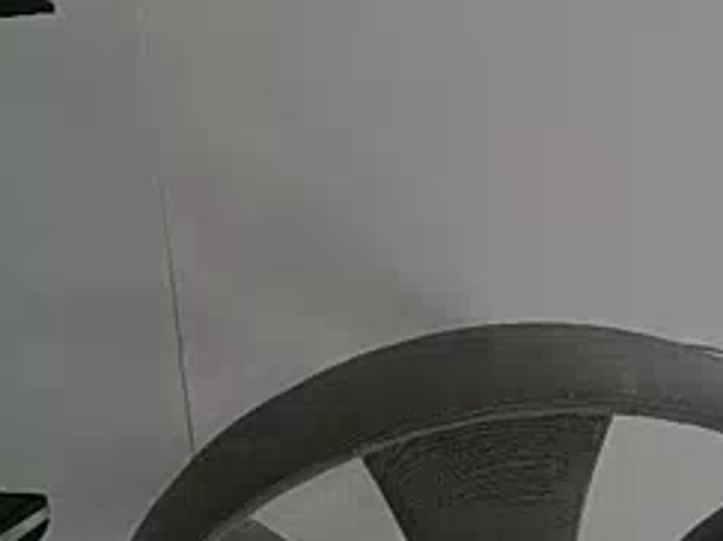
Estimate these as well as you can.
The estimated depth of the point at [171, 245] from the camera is 16.0 in.
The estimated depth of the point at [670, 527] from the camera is 20.1 in.
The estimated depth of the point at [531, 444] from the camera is 7.6 in.
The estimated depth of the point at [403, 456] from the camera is 7.7 in.
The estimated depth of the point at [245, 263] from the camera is 16.4 in.
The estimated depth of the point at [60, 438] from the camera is 16.6 in.
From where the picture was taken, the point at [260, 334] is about 16.8 in away.
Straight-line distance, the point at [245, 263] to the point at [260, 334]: 1.9 in.
